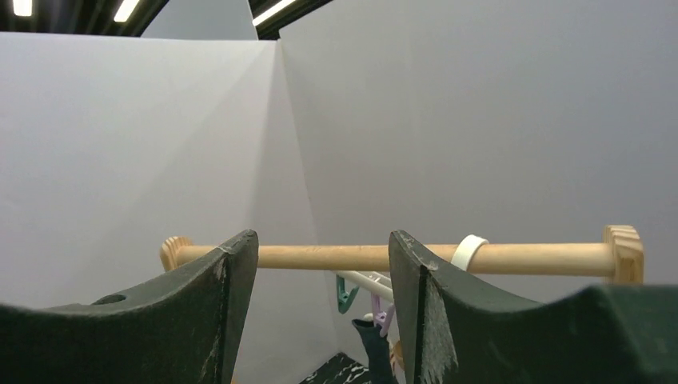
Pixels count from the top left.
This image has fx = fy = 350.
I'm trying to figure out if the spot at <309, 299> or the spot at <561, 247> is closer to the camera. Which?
the spot at <561, 247>
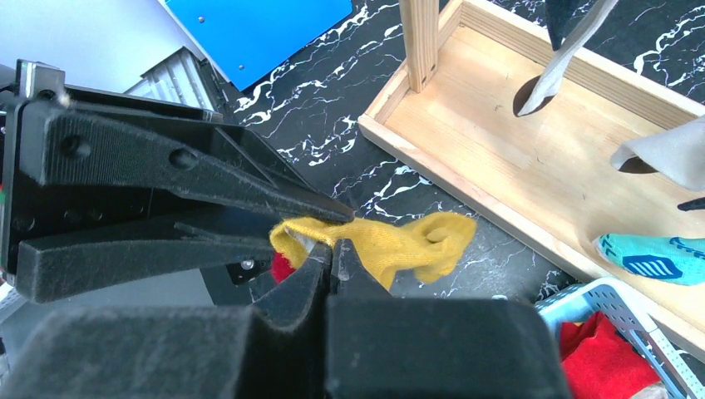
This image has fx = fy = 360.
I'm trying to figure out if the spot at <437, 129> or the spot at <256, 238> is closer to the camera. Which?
the spot at <256, 238>
